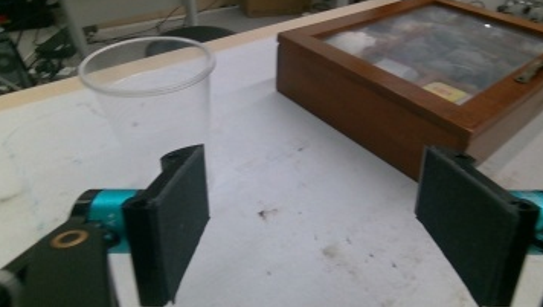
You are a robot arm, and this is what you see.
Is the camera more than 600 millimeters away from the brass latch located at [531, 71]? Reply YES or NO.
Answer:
NO.
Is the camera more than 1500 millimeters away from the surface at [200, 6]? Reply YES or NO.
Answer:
YES.
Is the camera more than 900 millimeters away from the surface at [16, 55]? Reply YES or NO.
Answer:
YES.
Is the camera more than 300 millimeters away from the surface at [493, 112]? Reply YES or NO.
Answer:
NO.
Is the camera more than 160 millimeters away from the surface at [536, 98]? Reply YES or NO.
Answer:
YES.
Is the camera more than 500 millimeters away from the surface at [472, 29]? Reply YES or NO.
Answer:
NO.
